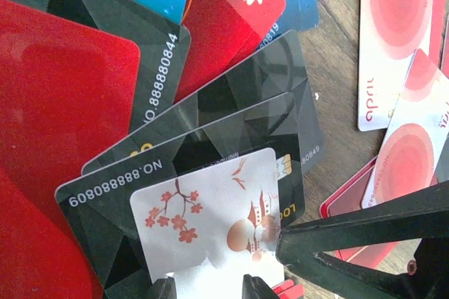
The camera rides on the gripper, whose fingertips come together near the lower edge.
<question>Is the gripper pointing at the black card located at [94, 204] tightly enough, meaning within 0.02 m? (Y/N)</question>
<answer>N</answer>
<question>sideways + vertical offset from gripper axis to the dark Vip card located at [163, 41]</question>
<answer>Left: 0.013 m and up: 0.073 m</answer>
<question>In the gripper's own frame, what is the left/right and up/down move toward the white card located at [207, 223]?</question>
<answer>Left: 0.001 m and up: 0.017 m</answer>
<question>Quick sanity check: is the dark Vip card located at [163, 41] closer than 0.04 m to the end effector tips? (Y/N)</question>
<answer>N</answer>
